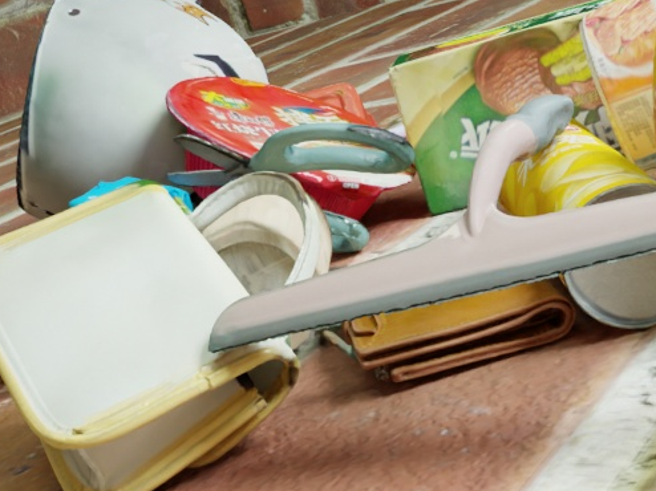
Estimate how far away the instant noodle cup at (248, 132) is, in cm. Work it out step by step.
Opposite edges: (165, 104), (410, 176)
Actual span ≈ 19.0 cm
Span in the image = sqrt((410 - 165)^2 + (176 - 104)^2) = 255 px
Focal length ≈ 1220 px
Distance from the camera = focal length * actual span / span in the image = 1220 * 19.0 / 255 = 90.9 cm
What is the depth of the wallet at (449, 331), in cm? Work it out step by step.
Opposite edges: (347, 353), (574, 307)
Actual span ≈ 12.1 cm
Span in the image = sqrt((574 - 347)^2 + (353 - 307)^2) = 232 px
Distance from the camera = focal length * actual span / span in the image = 1220 * 12.1 / 232 = 63.6 cm
